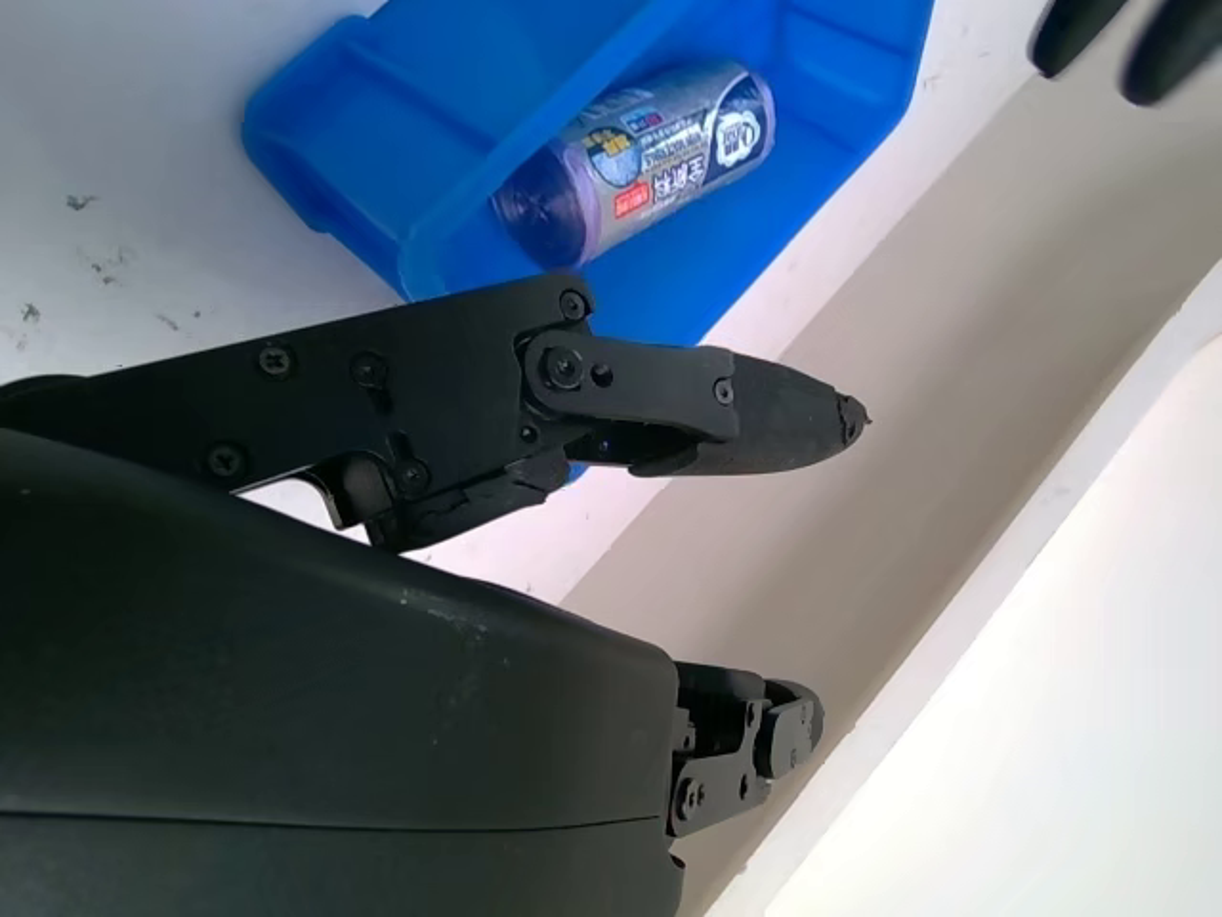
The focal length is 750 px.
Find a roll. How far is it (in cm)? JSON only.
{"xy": [638, 151], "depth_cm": 25.4}
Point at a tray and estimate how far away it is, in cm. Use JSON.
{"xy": [327, 165], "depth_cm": 18.0}
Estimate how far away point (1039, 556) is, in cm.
60.3
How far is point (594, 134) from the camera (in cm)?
24.6
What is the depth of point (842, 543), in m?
0.684
